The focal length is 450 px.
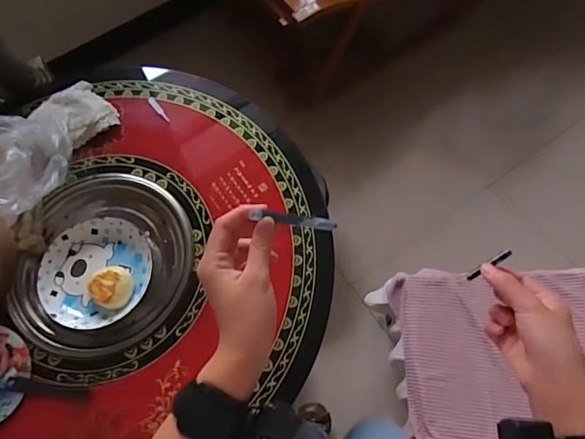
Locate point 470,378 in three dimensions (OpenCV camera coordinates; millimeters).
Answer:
(339, 304, 853)

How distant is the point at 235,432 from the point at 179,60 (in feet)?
5.042

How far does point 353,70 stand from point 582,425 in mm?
1329

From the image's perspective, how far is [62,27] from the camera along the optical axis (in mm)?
1430

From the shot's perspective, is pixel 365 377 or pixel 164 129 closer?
pixel 164 129

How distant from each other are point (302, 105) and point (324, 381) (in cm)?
87.5

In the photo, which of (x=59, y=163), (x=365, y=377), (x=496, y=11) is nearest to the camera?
(x=59, y=163)

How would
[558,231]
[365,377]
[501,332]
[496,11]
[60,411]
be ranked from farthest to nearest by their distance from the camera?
[558,231] → [496,11] → [365,377] → [60,411] → [501,332]

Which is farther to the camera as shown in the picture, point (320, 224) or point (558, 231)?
point (558, 231)

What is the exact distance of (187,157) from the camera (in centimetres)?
79.3

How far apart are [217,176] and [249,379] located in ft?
1.629

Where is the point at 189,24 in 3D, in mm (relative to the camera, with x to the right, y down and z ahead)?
(-356, -675, 1547)

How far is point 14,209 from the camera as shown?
2.221 feet

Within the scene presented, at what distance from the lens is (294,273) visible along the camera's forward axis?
721 mm

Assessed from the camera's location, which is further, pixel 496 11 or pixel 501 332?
pixel 496 11

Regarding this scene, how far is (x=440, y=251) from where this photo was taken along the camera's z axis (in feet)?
4.224

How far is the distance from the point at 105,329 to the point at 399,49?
1.289m

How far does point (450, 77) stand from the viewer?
1.616 metres

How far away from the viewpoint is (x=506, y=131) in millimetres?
1690

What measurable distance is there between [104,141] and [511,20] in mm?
1443

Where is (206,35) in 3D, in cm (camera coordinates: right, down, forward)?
(-29.8, -63.7, 154.6)

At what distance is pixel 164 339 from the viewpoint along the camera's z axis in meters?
0.692

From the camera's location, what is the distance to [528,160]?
5.576 ft
